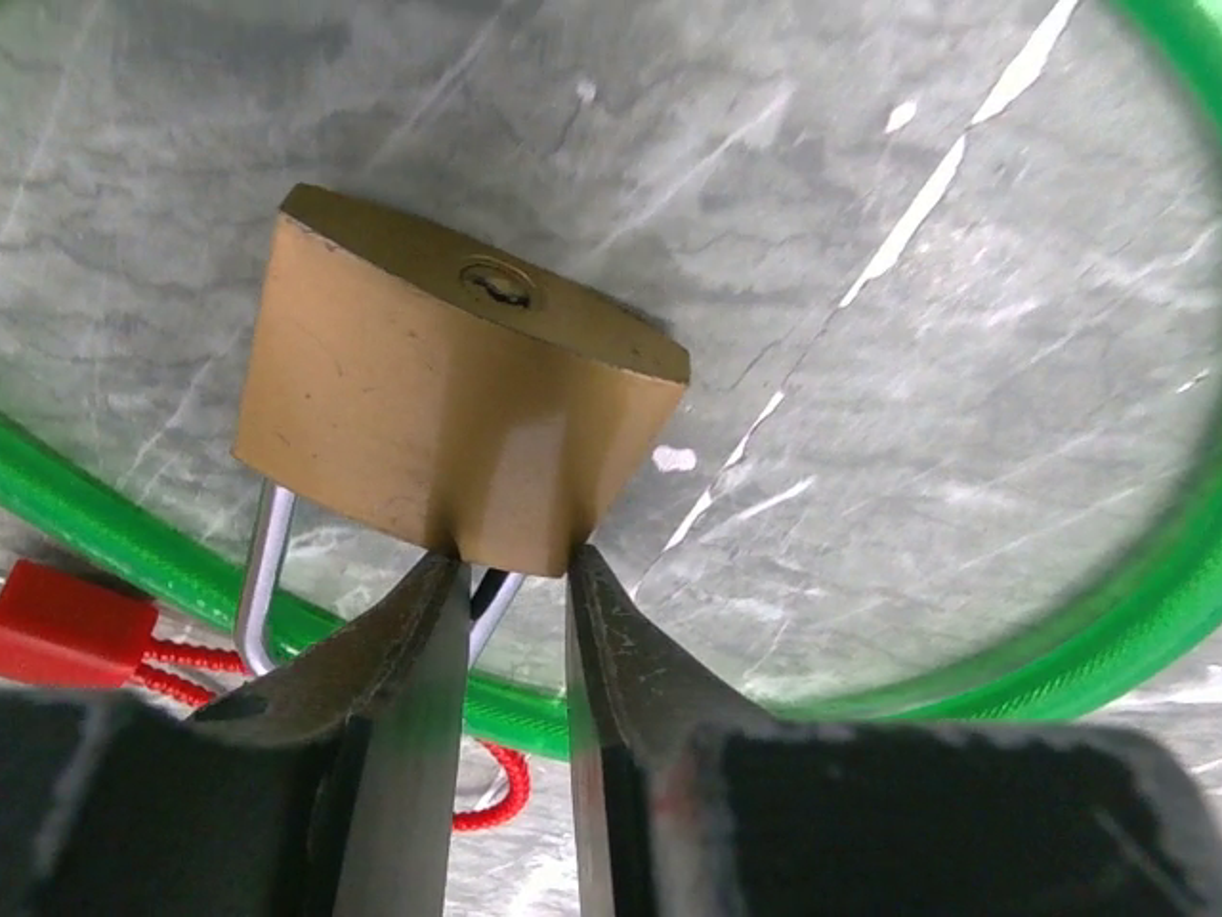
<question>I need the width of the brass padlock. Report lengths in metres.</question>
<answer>0.057 meters.</answer>
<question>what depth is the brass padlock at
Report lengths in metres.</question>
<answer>0.111 meters.</answer>
